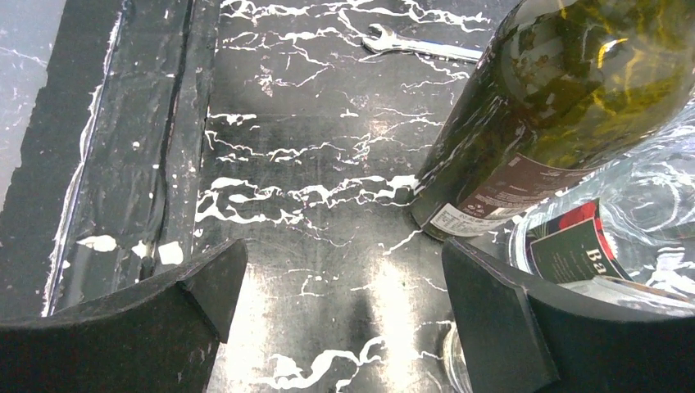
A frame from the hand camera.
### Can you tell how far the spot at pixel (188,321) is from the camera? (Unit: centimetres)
9.6 cm

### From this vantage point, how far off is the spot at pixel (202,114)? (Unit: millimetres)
336 mm

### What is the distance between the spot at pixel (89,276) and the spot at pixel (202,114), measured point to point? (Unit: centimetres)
16.7 cm

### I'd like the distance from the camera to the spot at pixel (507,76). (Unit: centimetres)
13.5 cm

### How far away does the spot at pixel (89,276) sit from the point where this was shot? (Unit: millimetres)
280 mm

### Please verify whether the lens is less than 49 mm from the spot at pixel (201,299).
Nope

